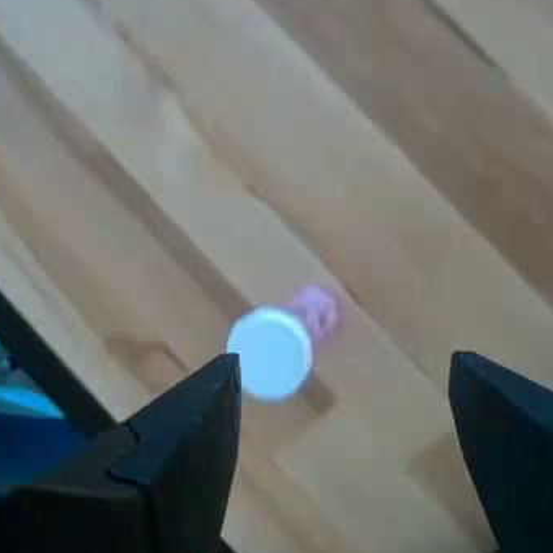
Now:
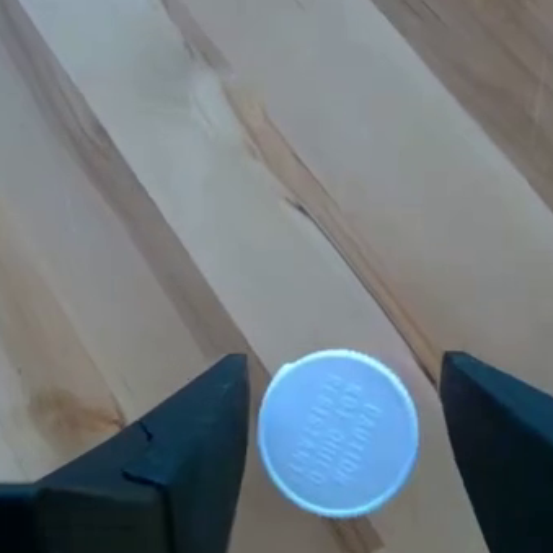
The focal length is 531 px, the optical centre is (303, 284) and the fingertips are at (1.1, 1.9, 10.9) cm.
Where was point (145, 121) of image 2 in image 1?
[137, 142]
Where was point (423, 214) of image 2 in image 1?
[334, 186]
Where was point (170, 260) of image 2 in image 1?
[175, 241]
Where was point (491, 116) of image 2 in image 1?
[372, 105]
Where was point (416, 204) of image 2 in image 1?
[329, 179]
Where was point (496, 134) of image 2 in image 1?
[377, 119]
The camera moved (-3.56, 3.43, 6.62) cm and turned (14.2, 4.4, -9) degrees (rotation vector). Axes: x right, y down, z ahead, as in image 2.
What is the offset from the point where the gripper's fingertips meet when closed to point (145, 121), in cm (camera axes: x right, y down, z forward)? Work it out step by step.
Match in image 1: (137, 142)
Lens distortion: small
Without the rotation = (137, 142) rotated by (-14.2, -4.4, 9) degrees = (113, 248)
Disparity in y = 248 − 121 = 127 px
Pixels from centre = 248 − 284 = -36 px
Depth = (focal length × move down − pixels from centre × move ahead) ÷ disparity = (531 × 3.43 − (-36) × 6.62) ÷ 127 = (1821.33 − (-238.32)) ÷ 127 = 2059.65 ÷ 127 = 16.2 cm
Right of the camera = (x − centre x) × depth ÷ focal length = (145 − 303) × 16.2 ÷ 531 = -4.8 cm
Down from the camera = (y − centre y) × depth ÷ focal length = (121 − 284) × 16.2 ÷ 531 = -5.0 cm
From the fingertips = (right, down, depth) − fingertips = (-4.8, -5.0, 16.2) − (1.1, 1.9, 10.9) = (-5.9, -6.9, 5.3) cm
Between the fingers? no
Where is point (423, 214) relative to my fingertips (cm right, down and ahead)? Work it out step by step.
Match in image 1: (334, 186)
Lens distortion: small
Without the rotation = (334, 186) rotated by (-14.2, -4.4, 9) degrees = (297, 321)
Disparity in x = 297 − 423 = -126 px
Pixels from centre = 297 − 303 = -6 px
Depth = (focal length × move right − pixels from centre × move ahead) ÷ disparity = (531 × (-3.56) − (-6) × 6.62) ÷ (-126) = (-1890.36 − (-39.72)) ÷ (-126) = -1850.64 ÷ (-126) = 14.7 cm
Right of the camera = (x − centre x) × depth ÷ focal length = (423 − 303) × 14.7 ÷ 531 = 3.3 cm
Down from the camera = (y − centre y) × depth ÷ focal length = (214 − 284) × 14.7 ÷ 531 = -1.9 cm
From the fingertips = (right, down, depth) − fingertips = (3.3, -1.9, 14.7) − (1.1, 1.9, 10.9) = (2.2, -3.8, 3.8) cm
Between the fingers? no
